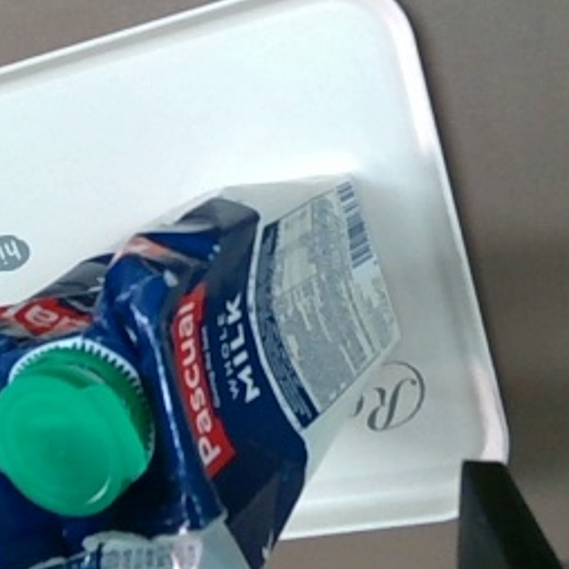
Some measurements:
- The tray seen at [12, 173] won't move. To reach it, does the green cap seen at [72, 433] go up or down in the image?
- up
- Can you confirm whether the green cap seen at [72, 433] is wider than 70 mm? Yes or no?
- no
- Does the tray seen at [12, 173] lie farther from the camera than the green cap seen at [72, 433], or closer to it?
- farther
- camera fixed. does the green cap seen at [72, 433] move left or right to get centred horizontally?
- right
